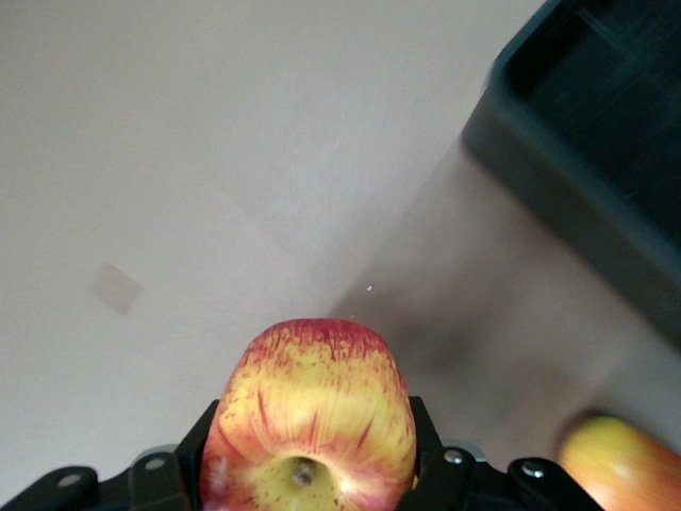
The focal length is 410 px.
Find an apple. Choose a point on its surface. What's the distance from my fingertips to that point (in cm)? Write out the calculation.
Where the fingertips would meet: pixel (317, 416), depth ≈ 16.4 cm
Apple: pixel (313, 430), depth ≈ 10.8 cm
Forward = object depth − fingertip depth = 10.8 − 16.4 = -5.6 cm
Right of the fingertips ≈ 0.2 cm
Down from the fingertips ≈ -1.8 cm
Distance = √(forward² + right² + down²) = √((-5.6)² + 0.2² + (-1.8)²) = 5.9 cm
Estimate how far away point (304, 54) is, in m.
0.25
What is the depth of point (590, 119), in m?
0.24
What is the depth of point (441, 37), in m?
0.24
